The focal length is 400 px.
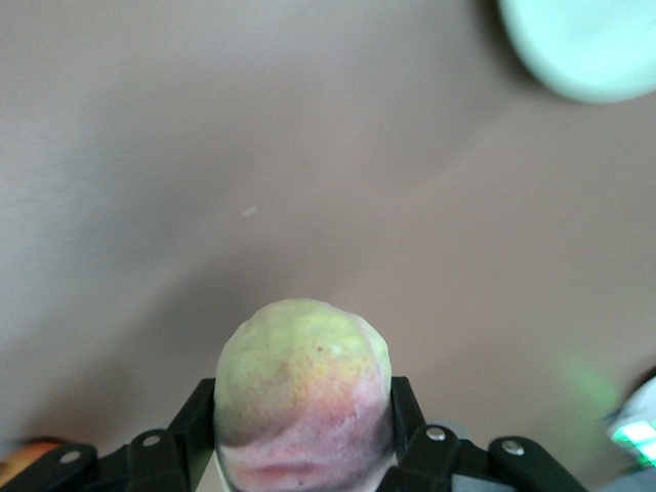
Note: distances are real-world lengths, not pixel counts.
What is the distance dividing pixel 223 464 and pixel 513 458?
9.2cm

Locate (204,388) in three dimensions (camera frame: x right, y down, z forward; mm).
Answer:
(-46, 51, 143)

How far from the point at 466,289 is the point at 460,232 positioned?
0.219ft

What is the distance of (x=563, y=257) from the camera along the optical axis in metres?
0.392

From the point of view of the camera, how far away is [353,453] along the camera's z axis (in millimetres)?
127

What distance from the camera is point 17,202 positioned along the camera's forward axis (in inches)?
10.99

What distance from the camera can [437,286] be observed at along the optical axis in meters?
0.381

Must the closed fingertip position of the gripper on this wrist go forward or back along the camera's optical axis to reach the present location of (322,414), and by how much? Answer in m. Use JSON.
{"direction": "back", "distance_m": 0.038}

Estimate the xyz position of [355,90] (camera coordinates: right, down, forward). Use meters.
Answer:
(0.018, -0.112, 0.283)

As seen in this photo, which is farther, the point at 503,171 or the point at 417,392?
the point at 417,392

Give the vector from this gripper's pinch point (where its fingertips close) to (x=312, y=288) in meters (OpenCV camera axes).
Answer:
(-0.006, -0.023, 0.194)

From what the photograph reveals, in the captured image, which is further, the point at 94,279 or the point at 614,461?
the point at 614,461

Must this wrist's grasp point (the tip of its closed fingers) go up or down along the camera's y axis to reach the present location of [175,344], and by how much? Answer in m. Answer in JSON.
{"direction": "down", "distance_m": 0.029}

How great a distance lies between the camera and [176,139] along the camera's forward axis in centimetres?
27.9

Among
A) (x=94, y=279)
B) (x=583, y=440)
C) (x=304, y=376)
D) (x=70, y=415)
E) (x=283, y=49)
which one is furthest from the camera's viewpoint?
(x=583, y=440)

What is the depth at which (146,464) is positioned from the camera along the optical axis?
0.324 ft

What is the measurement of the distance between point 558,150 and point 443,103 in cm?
11.7

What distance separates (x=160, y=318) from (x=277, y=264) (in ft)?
0.371

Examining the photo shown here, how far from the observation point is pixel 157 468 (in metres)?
0.096

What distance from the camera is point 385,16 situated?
26.4 cm

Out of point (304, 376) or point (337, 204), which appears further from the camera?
point (337, 204)

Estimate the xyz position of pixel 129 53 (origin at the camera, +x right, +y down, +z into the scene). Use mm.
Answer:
(-127, -123, 249)

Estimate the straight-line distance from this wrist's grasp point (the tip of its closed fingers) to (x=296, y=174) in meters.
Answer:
0.183

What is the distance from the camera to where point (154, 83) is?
25.9 centimetres

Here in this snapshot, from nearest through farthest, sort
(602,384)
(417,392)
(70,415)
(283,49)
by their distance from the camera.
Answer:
(283,49) < (70,415) < (417,392) < (602,384)

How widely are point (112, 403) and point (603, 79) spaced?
1.669 ft

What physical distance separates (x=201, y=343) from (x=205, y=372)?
36 mm
